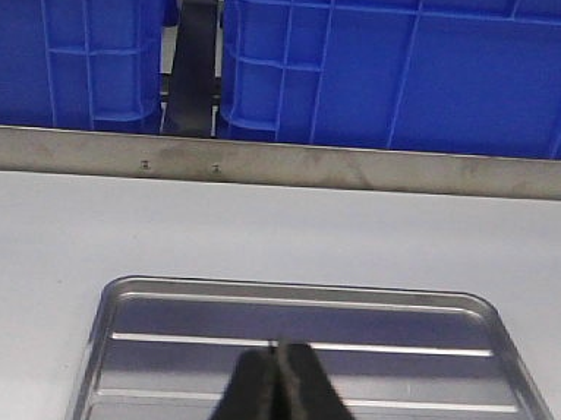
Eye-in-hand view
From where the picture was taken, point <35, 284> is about 44.2 cm away.
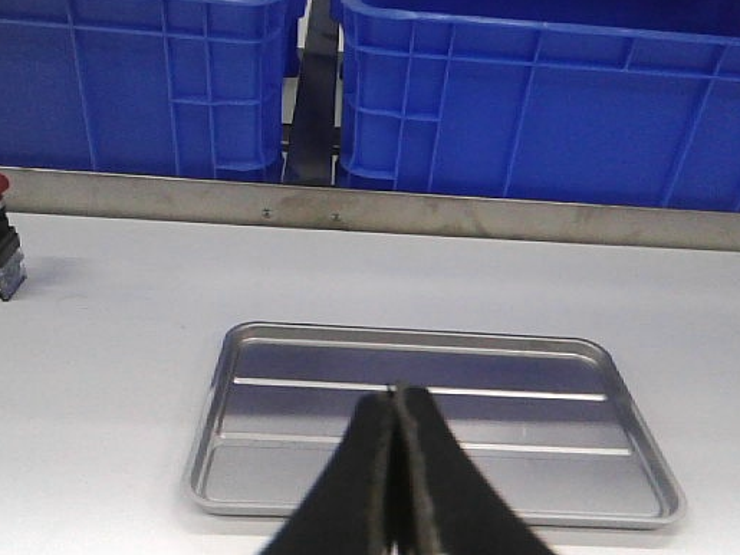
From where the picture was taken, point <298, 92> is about 72.6 cm away.
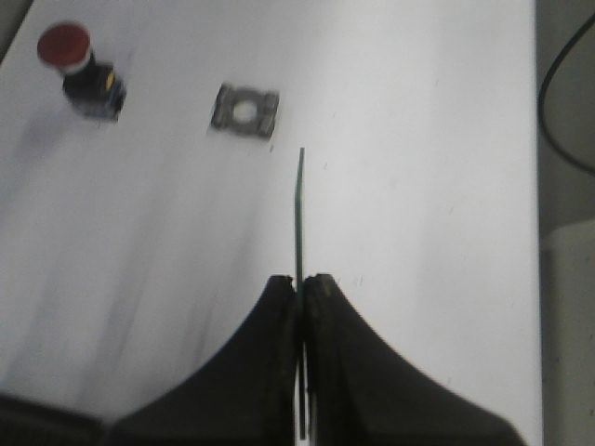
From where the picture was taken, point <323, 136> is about 38.7 cm away.
